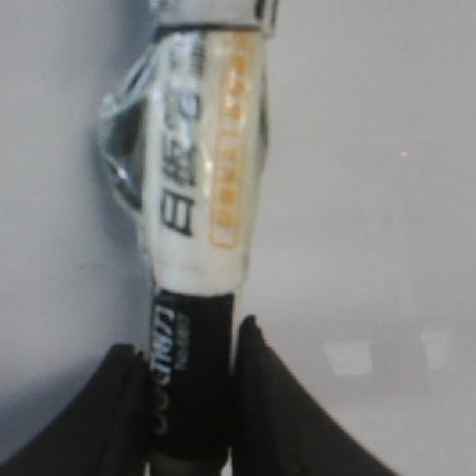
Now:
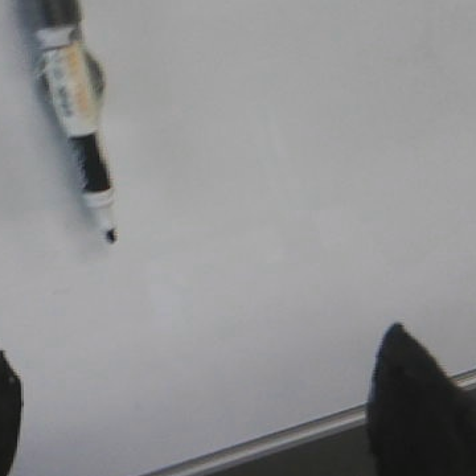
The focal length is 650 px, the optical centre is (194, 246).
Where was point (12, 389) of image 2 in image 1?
on the gripper
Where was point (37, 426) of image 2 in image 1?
out of view
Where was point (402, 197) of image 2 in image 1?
out of view
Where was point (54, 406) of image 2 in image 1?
out of view
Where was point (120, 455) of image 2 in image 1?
out of view
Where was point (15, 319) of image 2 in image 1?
out of view
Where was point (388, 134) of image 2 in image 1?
out of view
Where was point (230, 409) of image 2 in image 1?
out of view
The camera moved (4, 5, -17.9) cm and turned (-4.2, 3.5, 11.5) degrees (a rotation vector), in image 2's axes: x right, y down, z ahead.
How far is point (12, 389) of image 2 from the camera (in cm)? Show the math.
Match in image 1: it moves with the camera, so can't triangulate
Depth by eye ≈ 11.9 cm
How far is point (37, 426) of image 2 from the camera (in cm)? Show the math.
Match in image 1: out of view, so can't triangulate
Depth by eye ≈ 38.2 cm
